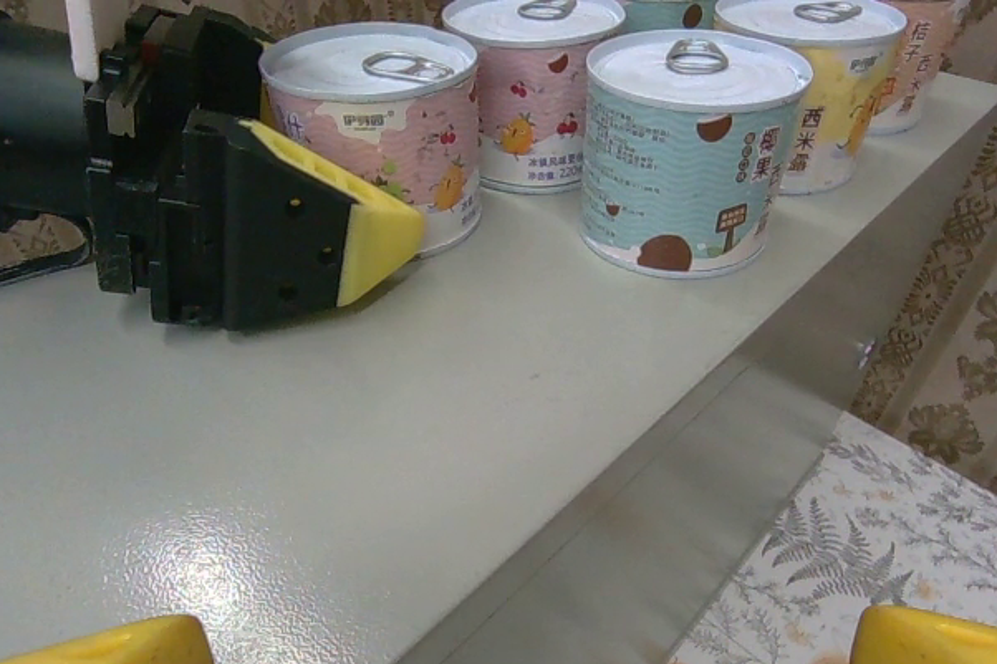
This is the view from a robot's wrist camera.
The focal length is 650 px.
Prompt: Starting above the pink-labelled can @ <371, 125>, does the gripper need to move left in the image to reach the teal can @ <693, 151>? Format: JSON
Response: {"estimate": "no"}

Prompt: Is the pixel column number of the teal can @ <693, 151> lower than that of the image's centre column? Format: JSON
Response: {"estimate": "no"}

